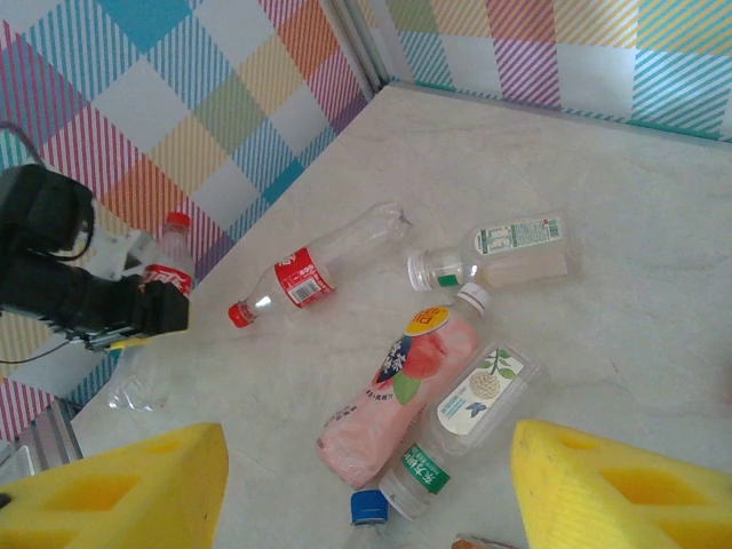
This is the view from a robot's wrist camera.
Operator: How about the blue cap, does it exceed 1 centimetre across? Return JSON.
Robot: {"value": true}
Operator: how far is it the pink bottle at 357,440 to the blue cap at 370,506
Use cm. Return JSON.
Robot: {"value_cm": 5.1}
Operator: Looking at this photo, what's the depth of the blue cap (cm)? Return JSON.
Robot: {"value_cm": 35.9}
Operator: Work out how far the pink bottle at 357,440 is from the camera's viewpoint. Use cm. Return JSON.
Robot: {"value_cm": 36.8}
